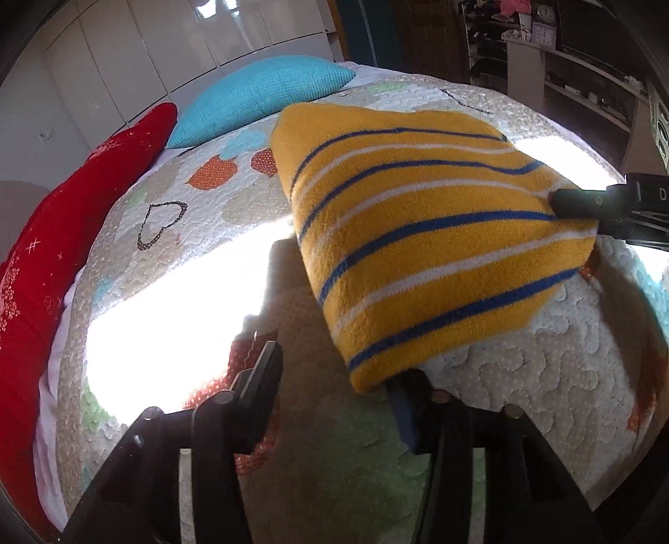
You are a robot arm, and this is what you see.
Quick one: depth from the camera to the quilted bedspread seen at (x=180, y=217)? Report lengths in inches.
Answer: approx. 12.4 inches
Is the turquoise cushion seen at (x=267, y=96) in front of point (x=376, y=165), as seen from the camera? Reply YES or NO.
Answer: NO
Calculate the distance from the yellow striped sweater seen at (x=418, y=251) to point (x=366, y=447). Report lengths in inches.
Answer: approx. 3.9 inches
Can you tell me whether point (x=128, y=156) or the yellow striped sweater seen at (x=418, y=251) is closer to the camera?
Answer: the yellow striped sweater seen at (x=418, y=251)
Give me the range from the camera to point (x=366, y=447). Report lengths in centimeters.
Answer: approx. 11.0 centimeters
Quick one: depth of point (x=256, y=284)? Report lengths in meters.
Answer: approx. 0.194 meters
